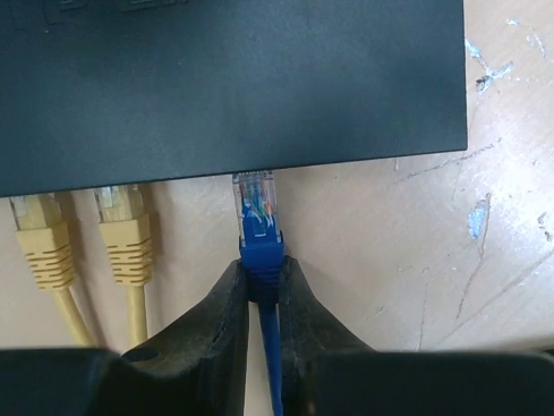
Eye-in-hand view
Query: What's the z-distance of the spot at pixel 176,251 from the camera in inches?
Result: 6.0 inches
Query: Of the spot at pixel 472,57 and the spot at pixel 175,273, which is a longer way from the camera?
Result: the spot at pixel 175,273
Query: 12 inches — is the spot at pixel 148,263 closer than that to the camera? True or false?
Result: true
